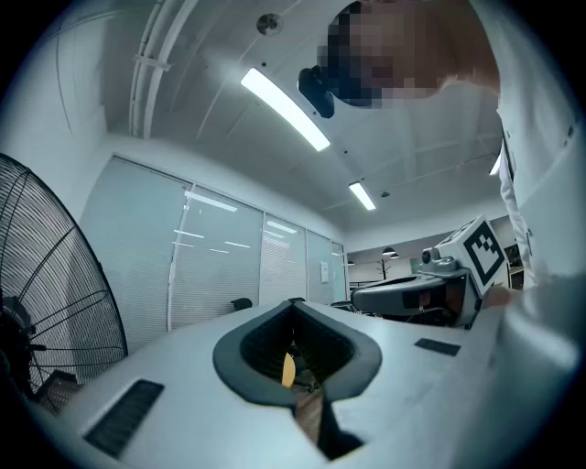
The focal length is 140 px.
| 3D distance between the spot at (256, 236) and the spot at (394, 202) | 13.6 ft. |
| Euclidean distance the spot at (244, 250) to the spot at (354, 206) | 11.7 ft. |
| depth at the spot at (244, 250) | 5.8 ft. |
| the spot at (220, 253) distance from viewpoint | 5.0 ft. |
